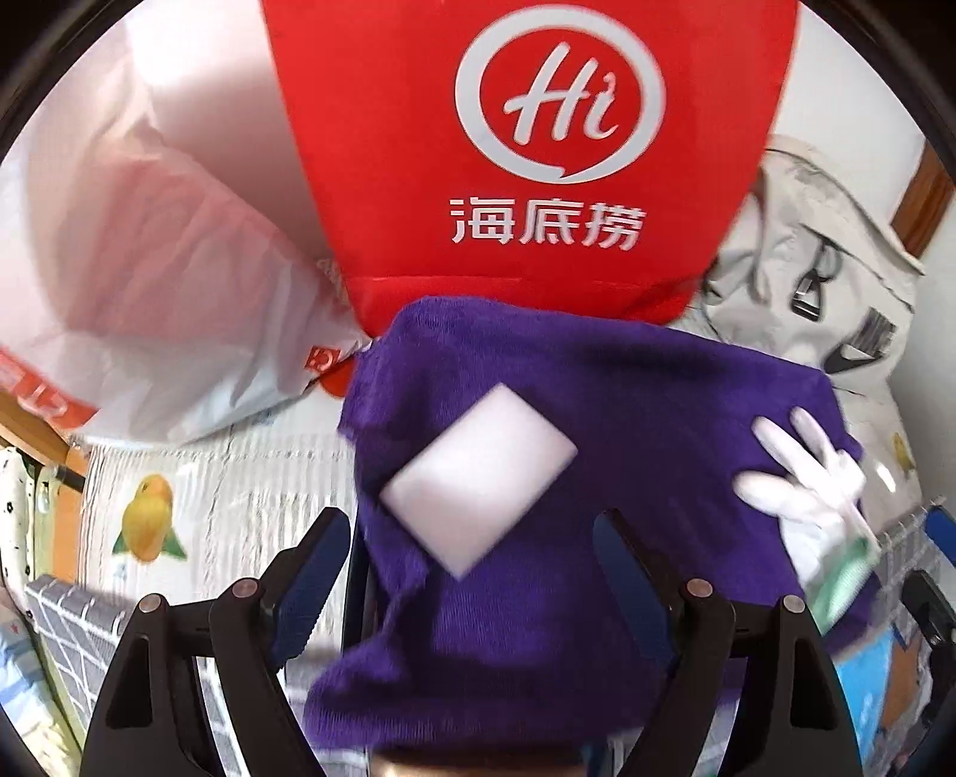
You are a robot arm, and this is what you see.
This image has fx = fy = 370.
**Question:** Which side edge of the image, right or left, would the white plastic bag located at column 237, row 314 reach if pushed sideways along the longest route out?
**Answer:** Right.

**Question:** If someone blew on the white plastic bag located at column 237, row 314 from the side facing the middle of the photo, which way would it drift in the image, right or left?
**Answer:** Left.

